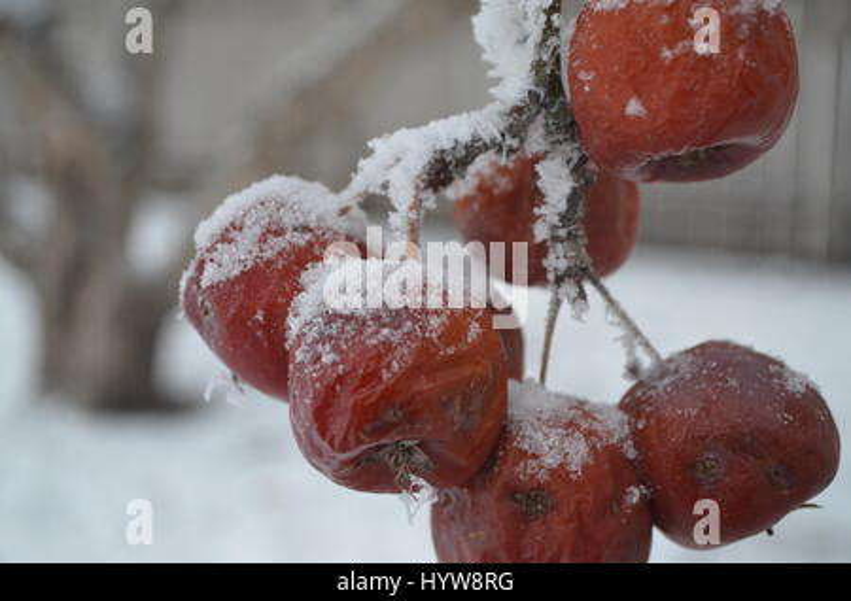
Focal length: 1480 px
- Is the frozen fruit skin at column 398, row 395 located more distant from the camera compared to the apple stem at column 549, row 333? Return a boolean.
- false
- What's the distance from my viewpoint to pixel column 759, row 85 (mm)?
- 196 mm
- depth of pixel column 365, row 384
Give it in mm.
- 195 mm
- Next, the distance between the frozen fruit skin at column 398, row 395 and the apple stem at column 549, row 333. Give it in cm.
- 4.0 cm
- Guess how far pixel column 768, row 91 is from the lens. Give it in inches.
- 7.7 in
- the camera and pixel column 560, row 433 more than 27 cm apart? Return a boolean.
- false
